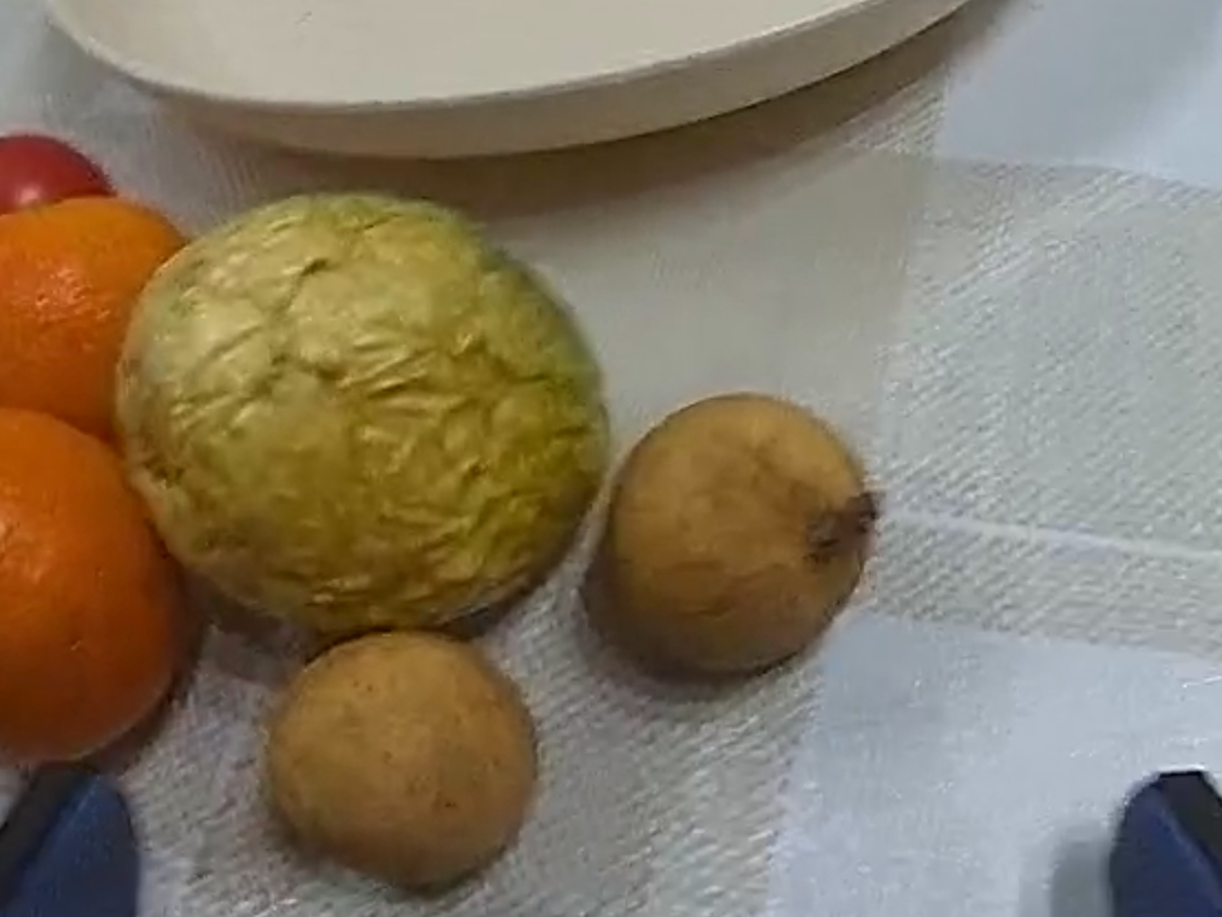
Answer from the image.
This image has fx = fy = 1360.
Query: Determine whether the wrinkled yellow-green fruit at (356, 407) is wider than 2.2 centimetres.
Result: Yep
Query: Determine whether the small brown round fruit at (405, 736) is wider than 1.2 centimetres.
Result: Yep
Query: What depth does the camera see the wrinkled yellow-green fruit at (356, 407) at (centimeters)?
Result: I'd say 11.9 centimetres.
